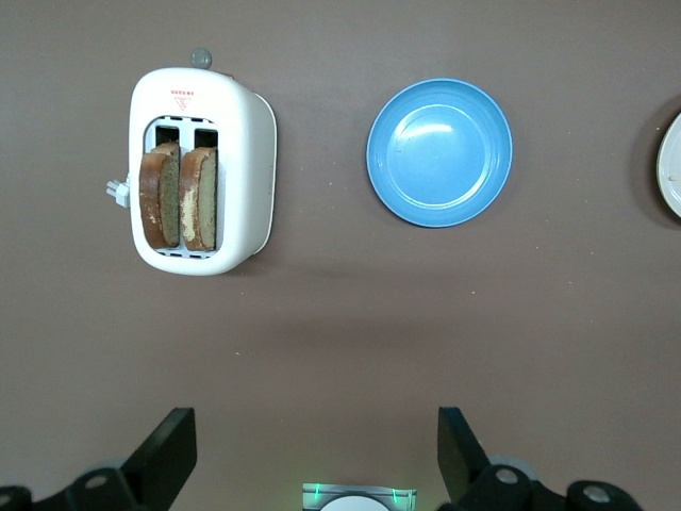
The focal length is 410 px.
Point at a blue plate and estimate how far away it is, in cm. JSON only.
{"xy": [441, 146], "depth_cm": 57.5}
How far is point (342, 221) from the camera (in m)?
0.61
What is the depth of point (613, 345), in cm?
64.0
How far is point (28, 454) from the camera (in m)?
0.70
